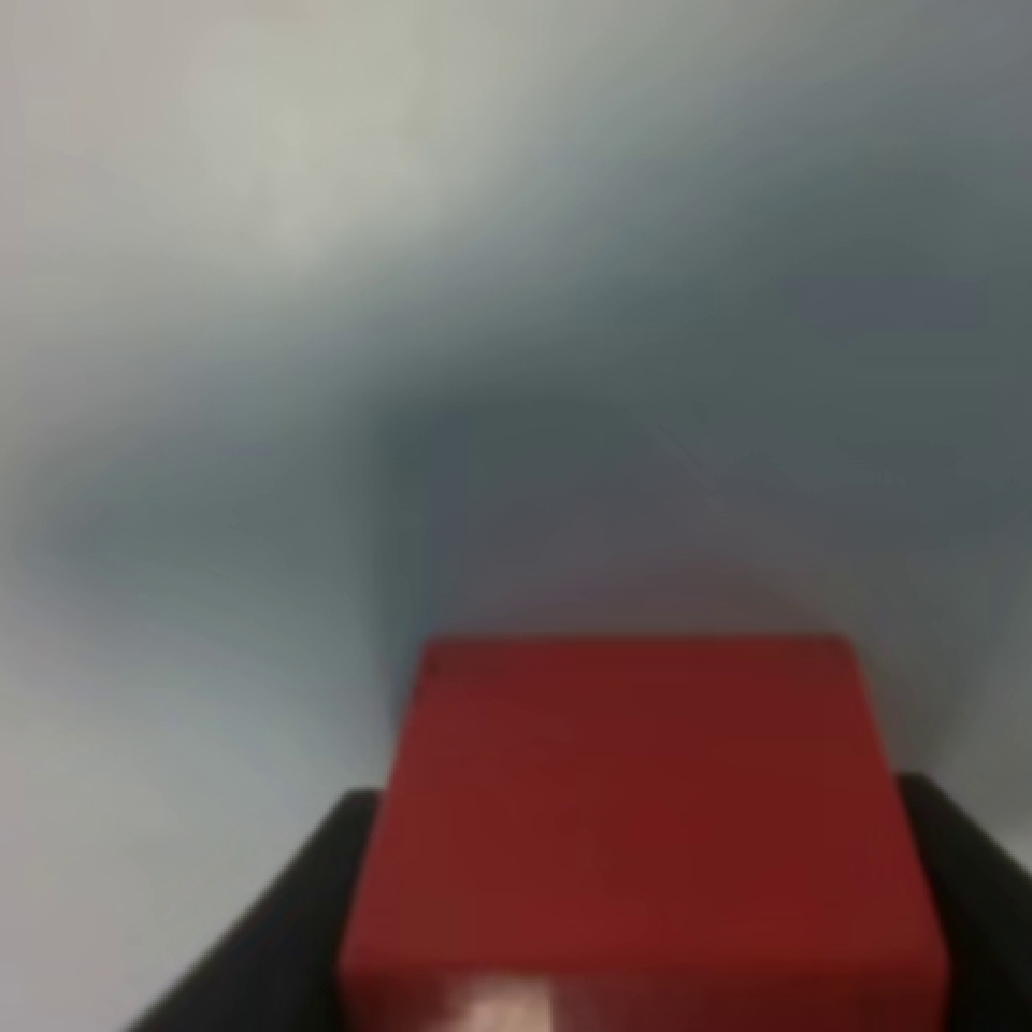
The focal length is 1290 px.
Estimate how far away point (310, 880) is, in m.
0.11
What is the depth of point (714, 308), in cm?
10.4
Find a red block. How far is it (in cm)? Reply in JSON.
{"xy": [635, 837], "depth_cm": 10.1}
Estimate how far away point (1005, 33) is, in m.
0.09
